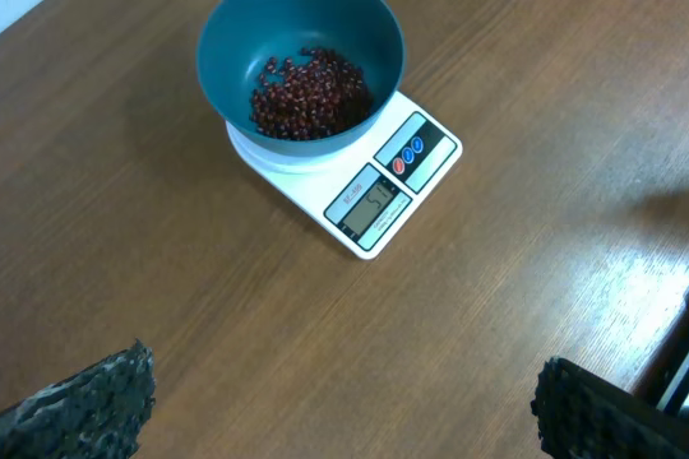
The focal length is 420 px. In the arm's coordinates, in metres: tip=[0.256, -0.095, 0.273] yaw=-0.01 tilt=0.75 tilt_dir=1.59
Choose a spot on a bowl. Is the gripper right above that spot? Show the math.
Bowl: at (300, 64)
Where the gripper would land: (358, 360)
Error right in the picture ≈ -0.057 m
Error up in the picture ≈ 0.275 m
Picture right, in the arm's axes = (cos(yaw), sin(yaw)) = (cos(-0.01), sin(-0.01)) = (1.000, -0.010)
Picture up, in the arm's axes = (-sin(yaw), cos(yaw)) = (0.010, 1.000)
Move = error right · picture right + error up · picture up = -0.057 · (1.000, -0.010) + 0.275 · (0.010, 1.000) = (-0.054, 0.276) m
New position = tip + move = (0.256, -0.095) + (-0.054, 0.276) = (0.202, 0.181) m
Distance to move = √((-0.054)² + 0.276²) = 0.281 m
Lined up (within 0.02 m)? 0.281 ≥ 0.02, so no
